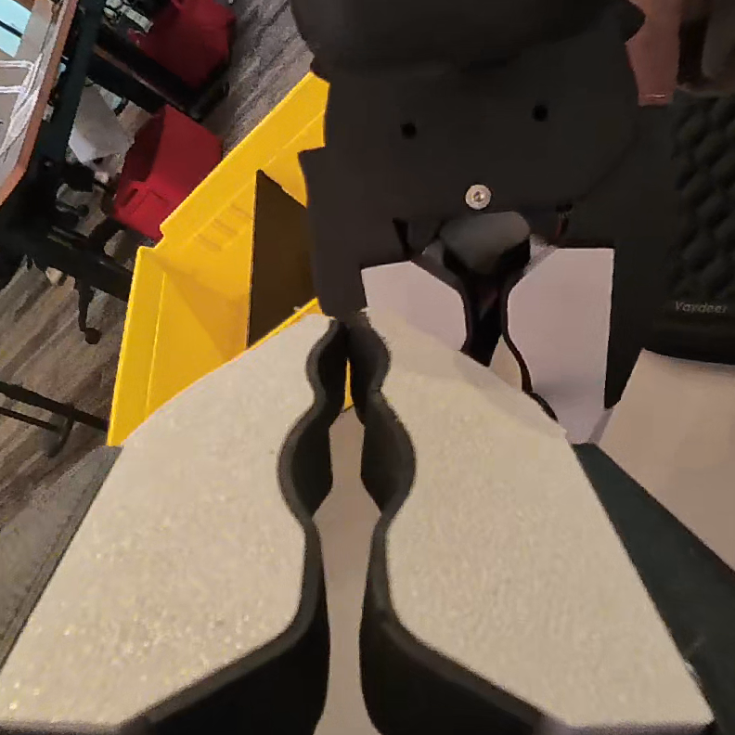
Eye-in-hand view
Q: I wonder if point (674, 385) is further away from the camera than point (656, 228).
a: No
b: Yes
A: b
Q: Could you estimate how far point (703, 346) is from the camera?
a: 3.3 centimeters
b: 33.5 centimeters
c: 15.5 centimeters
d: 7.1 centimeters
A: b
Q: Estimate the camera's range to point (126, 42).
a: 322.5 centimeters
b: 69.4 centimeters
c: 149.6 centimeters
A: a
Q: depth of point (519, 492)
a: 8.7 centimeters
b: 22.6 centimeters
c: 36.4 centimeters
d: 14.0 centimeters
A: a
